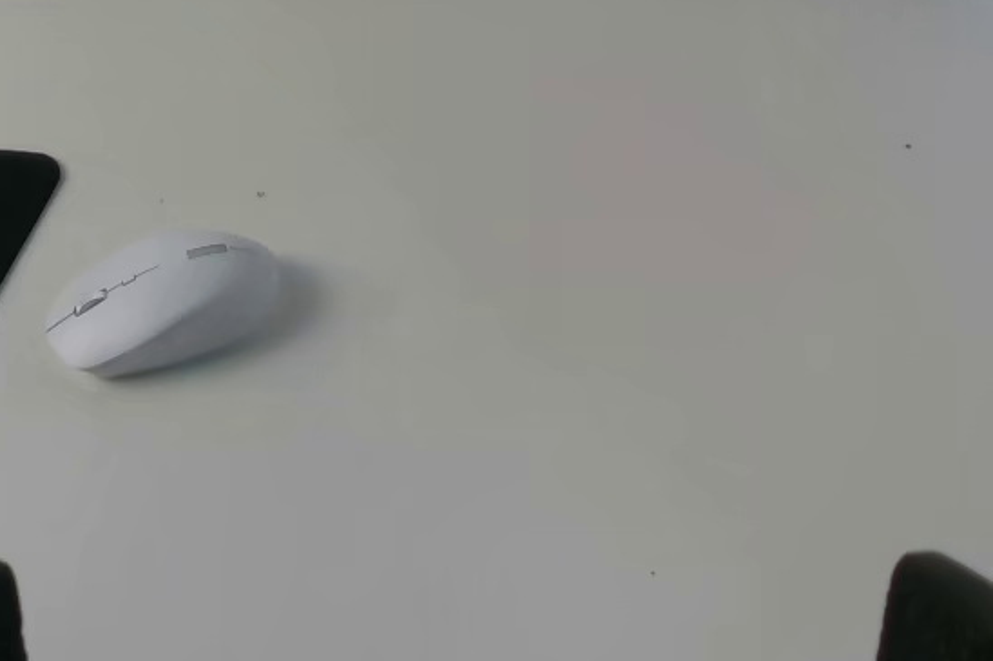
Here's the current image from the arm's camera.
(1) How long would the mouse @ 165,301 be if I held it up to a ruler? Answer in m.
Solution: 0.106
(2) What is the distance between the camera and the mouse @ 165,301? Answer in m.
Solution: 0.467
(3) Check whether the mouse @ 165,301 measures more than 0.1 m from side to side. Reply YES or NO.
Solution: NO.
